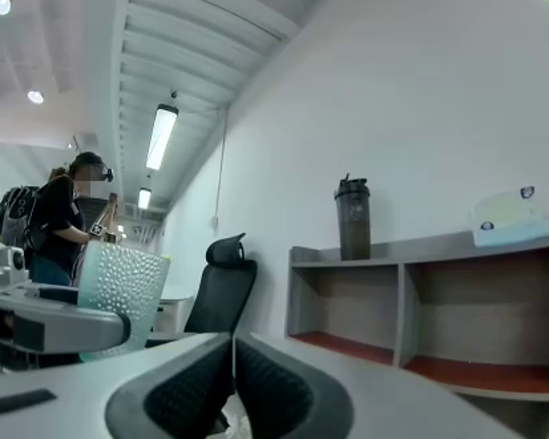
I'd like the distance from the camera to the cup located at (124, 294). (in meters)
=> Approximately 0.112 m.
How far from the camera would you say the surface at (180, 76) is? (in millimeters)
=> Approximately 1480 mm.
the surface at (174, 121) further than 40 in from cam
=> Yep.
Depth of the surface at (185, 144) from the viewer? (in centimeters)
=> Approximately 237.7 cm.
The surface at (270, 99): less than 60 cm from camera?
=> Nope.
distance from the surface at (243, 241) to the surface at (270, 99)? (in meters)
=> Approximately 0.907 m.
